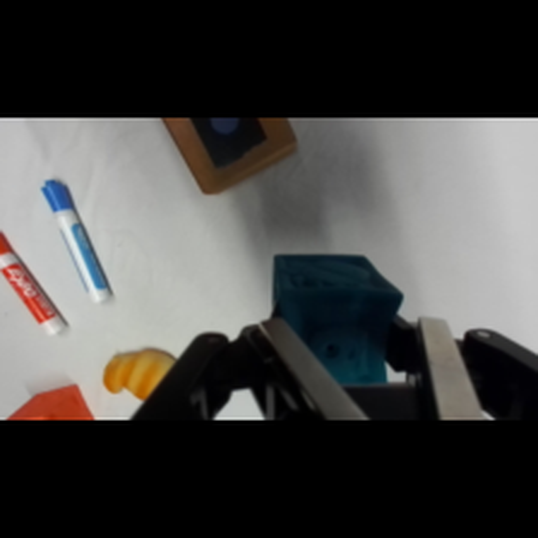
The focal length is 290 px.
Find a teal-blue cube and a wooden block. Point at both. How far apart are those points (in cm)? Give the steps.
Teal-blue cube: at (342, 308), depth ≈ 12.9 cm
Wooden block: at (210, 171), depth ≈ 24.2 cm
Gap across the image ≈ 12.9 cm
Depth gap = 24.2 - 12.9 = 11.3 cm
Total distance = √(gap across the image² + depth gap²) = √(12.9² + 11.3²) = 17.1 cm
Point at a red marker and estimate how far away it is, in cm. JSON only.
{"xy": [15, 272], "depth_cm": 29.4}
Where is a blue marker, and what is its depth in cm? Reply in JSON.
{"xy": [56, 193], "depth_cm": 27.3}
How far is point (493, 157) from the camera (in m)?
0.263
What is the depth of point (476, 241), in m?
0.281
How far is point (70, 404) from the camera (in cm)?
32.5
